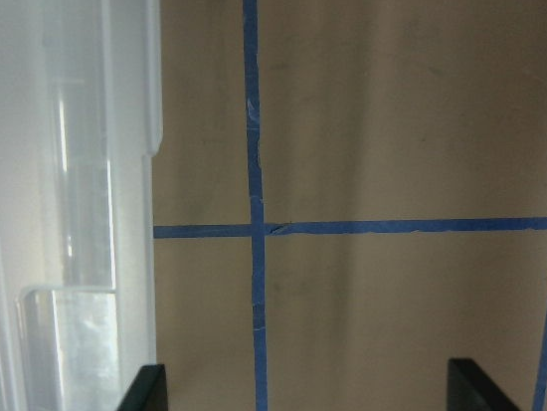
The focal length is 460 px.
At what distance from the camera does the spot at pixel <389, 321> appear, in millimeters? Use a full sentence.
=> Measured from the camera, the spot at pixel <389, 321> is 373 millimeters away.
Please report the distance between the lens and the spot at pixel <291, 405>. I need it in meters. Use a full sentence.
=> In this image, the depth of the spot at pixel <291, 405> is roughly 0.391 meters.
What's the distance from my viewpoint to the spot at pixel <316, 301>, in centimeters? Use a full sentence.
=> Along the camera's viewing axis, the spot at pixel <316, 301> is 36.8 centimeters out.
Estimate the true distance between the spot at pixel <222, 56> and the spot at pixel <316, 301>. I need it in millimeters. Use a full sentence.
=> Between the spot at pixel <222, 56> and the spot at pixel <316, 301>, the distance is 199 millimeters.
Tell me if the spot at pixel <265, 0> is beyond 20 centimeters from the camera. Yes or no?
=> Yes
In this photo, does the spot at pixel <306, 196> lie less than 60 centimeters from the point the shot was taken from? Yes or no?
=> Yes
